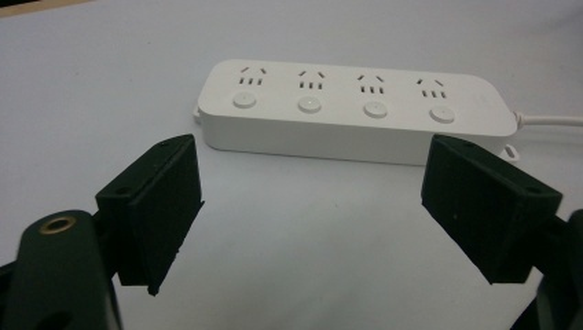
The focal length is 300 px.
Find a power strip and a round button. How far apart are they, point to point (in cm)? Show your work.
Power strip: at (322, 112), depth ~ 18.8 cm
Round button: at (376, 109), depth ~ 18.8 cm
Offset in the image plane ~ 3.4 cm
Depth offset = 18.8 - 18.8 = 0.0 cm
Total distance = sqrt(offset in the image plane**2 + depth offset**2) = sqrt(3.4**2 + 0.0**2) = 3.4 cm
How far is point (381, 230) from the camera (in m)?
0.165
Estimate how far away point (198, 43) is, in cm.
30.8
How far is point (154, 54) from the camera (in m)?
0.292
